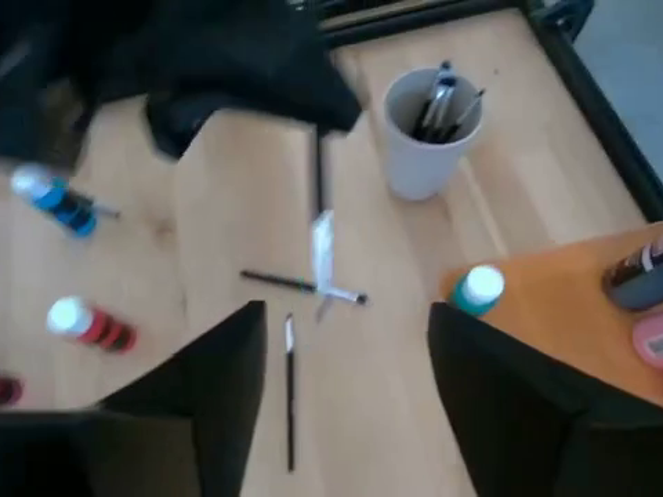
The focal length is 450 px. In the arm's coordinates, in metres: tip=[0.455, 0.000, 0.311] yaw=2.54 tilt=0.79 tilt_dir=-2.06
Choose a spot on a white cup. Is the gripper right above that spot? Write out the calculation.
White cup: pixel (420, 163)
Spot straight below the gripper: (359, 412)
Error right in the image ≈ 0.063 m
Error up in the image ≈ 0.203 m
Image right, in the arm's axes = (cos(yaw), sin(yaw)) = (cos(2.54), sin(2.54)) = (-0.824, 0.566)
Image up, in the arm's axes = (-sin(yaw), cos(yaw)) = (-0.566, -0.824)
Move = error right × image right + error up × image up = 0.063 × (-0.824, 0.566) + 0.203 × (-0.566, -0.824) = (-0.167, -0.132) m
New position = tip + move = (0.455, 0.000) + (-0.167, -0.132) = (0.288, -0.132) m
Distance to move = √((-0.167)² + (-0.132)²) = 0.213 m
Lined up (within 0.02 m)? 0.213 ≥ 0.02, so no
